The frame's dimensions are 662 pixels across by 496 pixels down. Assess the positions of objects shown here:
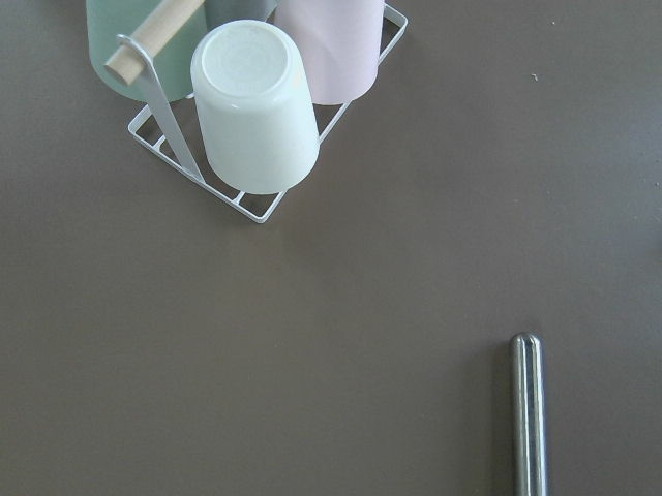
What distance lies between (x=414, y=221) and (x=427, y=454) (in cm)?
18.5

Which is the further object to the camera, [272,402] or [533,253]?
[533,253]

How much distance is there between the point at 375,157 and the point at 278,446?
24.7 centimetres

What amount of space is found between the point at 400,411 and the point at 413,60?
30.6cm

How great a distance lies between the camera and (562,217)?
42.1cm

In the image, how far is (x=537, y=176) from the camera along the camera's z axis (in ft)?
1.399

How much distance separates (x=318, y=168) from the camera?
1.340 ft

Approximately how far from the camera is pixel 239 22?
251 mm

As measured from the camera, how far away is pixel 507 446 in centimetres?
37.7

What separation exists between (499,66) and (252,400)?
365 millimetres

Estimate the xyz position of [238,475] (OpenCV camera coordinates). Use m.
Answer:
(-0.069, 0.166, 0.355)

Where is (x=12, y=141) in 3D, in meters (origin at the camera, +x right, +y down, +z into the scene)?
(-0.258, -0.089, 0.388)

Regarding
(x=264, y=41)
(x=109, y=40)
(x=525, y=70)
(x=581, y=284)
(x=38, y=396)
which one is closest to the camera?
(x=264, y=41)

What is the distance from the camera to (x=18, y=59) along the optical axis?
0.402 m

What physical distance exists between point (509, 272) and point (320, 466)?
0.719 ft

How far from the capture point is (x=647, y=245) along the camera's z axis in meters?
0.424

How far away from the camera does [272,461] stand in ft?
1.178

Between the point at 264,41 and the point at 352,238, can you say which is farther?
the point at 352,238

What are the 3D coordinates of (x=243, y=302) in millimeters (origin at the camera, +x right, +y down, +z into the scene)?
(-70, 41, 380)

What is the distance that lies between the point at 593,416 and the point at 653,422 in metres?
0.053

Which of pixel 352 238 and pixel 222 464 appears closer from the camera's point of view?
pixel 222 464

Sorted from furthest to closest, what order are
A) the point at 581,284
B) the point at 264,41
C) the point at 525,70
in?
the point at 525,70 → the point at 581,284 → the point at 264,41

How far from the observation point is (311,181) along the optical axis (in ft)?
1.330
